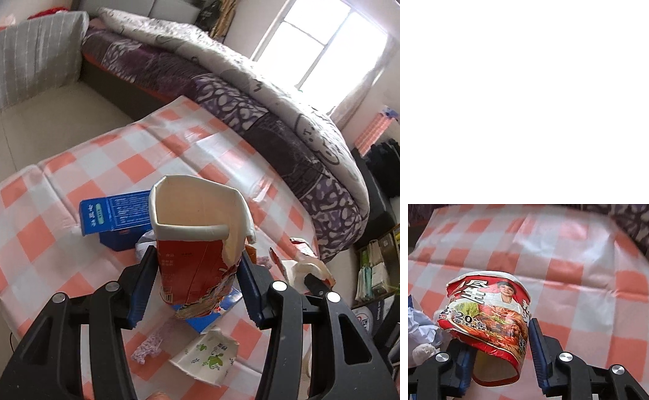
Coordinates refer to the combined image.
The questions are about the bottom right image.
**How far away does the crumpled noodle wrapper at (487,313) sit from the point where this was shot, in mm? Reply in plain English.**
The crumpled noodle wrapper at (487,313) is at a depth of 92 mm.

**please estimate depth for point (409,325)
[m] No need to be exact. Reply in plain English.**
The range from the camera to point (409,325) is 0.20 m.

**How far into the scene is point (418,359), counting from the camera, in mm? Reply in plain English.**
Point (418,359) lies at roughly 192 mm from the camera.

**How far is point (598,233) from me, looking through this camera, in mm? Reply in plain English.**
Point (598,233) sits 314 mm from the camera.

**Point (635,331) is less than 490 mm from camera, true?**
yes

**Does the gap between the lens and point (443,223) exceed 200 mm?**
yes

